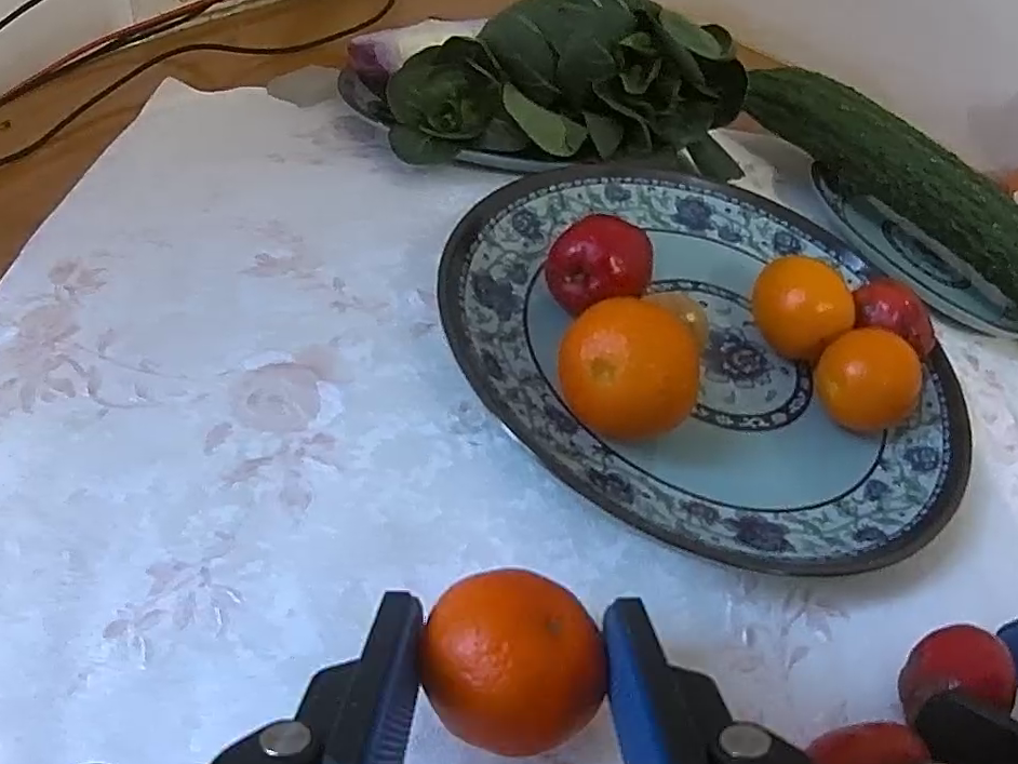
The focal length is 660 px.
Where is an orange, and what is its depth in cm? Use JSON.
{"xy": [512, 654], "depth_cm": 10.4}
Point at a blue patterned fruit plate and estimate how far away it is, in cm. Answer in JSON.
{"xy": [764, 483], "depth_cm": 17.0}
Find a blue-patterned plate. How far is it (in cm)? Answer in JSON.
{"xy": [993, 308], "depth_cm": 26.0}
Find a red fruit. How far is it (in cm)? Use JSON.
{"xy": [602, 254], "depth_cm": 17.8}
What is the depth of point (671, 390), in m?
0.151
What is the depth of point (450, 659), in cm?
10.6
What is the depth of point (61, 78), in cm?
31.7
